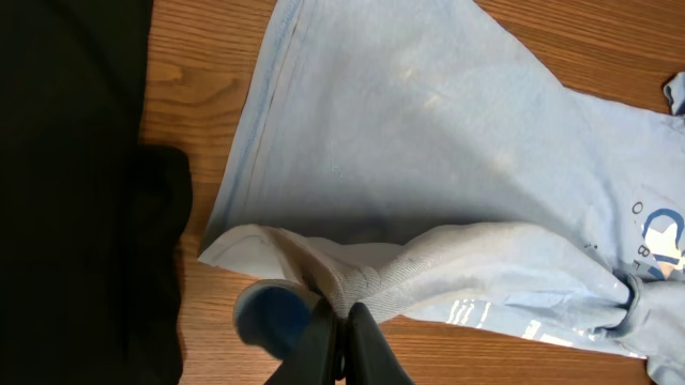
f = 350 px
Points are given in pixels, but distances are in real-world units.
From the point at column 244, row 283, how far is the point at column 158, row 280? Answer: 63 millimetres
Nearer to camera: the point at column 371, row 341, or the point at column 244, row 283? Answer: the point at column 371, row 341
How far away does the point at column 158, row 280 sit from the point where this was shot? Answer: 253 millimetres
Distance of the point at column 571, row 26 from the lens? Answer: 316 millimetres
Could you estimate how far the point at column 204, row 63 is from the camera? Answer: 251 millimetres
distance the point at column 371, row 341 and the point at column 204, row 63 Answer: 245 millimetres
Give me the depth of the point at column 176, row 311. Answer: 268 millimetres
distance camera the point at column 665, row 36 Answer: 341 millimetres
